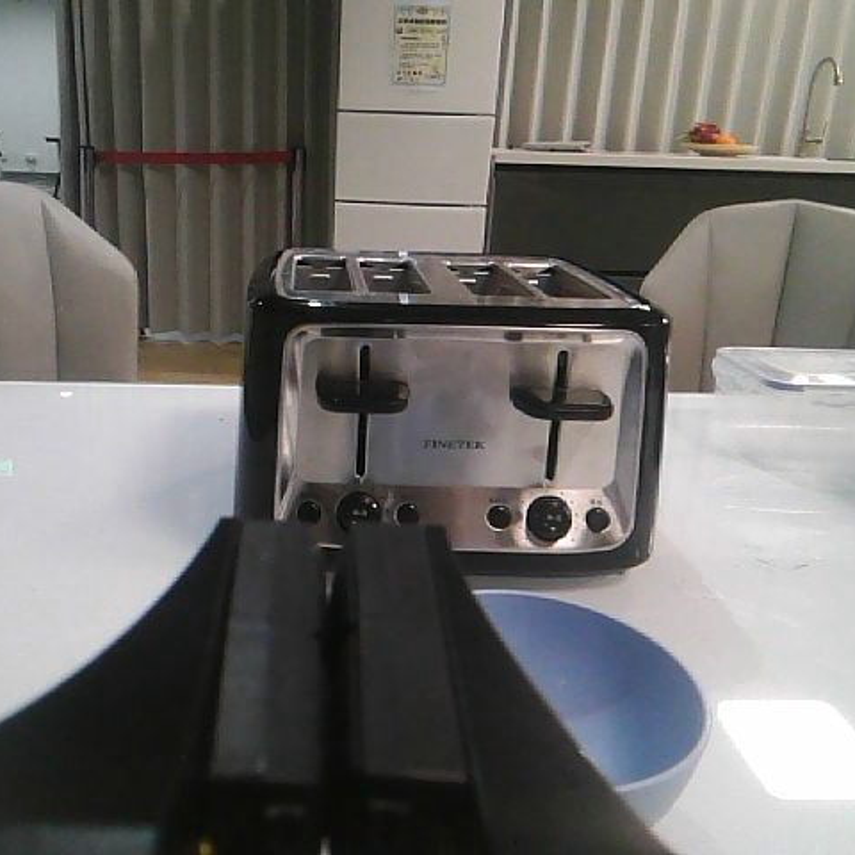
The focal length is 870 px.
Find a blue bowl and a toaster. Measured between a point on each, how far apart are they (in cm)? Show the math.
Blue bowl: pixel (617, 704), depth ≈ 39.4 cm
Toaster: pixel (456, 410), depth ≈ 52.0 cm
Gap across the image ≈ 13.9 cm
Depth gap = 52.0 - 39.4 = 12.6 cm
Distance = √(gap across the image² + depth gap²) = √(13.9² + 12.6²) = 18.8 cm
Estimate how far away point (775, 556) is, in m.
0.598
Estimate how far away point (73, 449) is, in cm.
74.7
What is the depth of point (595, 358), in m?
0.511
